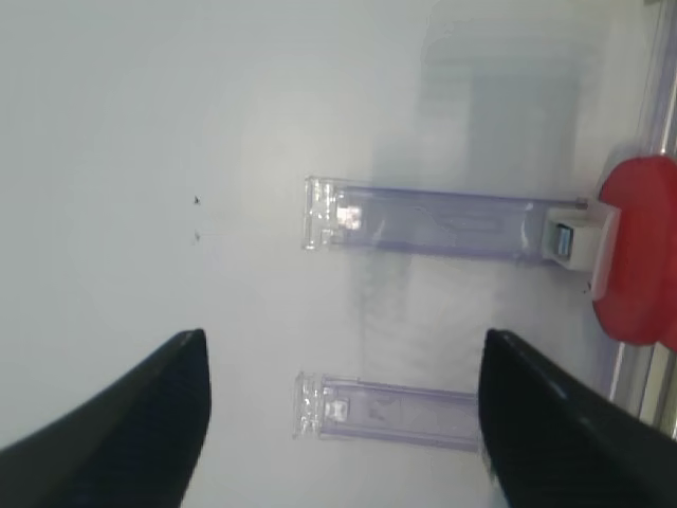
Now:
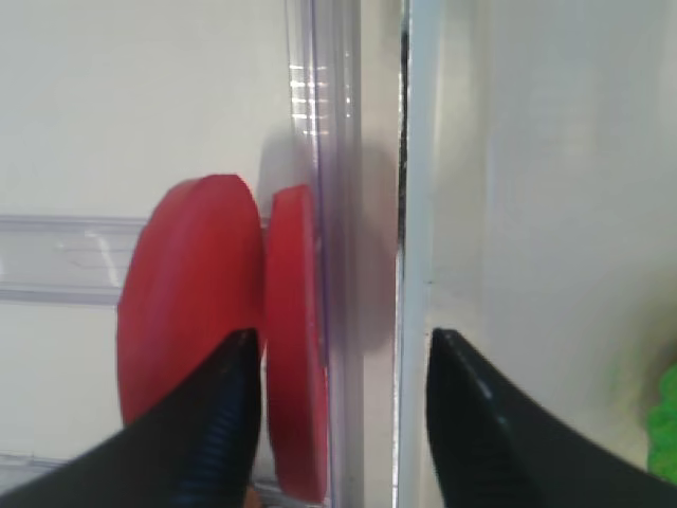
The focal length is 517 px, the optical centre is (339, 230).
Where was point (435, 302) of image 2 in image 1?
out of view
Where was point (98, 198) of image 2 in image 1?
[474, 179]
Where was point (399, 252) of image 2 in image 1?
out of view
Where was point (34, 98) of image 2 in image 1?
[447, 109]
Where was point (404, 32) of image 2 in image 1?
out of view
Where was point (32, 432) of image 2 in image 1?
[363, 357]
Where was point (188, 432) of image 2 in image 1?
on the gripper
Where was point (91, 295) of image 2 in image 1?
[446, 250]
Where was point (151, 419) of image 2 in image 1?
on the gripper
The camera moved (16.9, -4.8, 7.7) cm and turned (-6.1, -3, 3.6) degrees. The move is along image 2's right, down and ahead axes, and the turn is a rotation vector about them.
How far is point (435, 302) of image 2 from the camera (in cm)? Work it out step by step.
Same point in image 1: out of view, so can't triangulate
Depth ≈ 18.1 cm
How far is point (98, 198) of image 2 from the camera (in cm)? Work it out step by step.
Same point in image 1: (474, 179)
Lens distortion: small
Without the rotation = (474, 179) rotated by (6.1, 3, -3.6) degrees = (501, 112)
Shift in x = 501 − 98 = 403 px
Pixels from centre = 501 − 339 = 162 px
Depth = (focal length × move right − pixels from centre × move ahead) ÷ shift = (517 × 16.9 − 162 × 7.7) ÷ 403 = (8737.3 − 1247.4) ÷ 403 = 7489.9 ÷ 403 = 18.6 cm
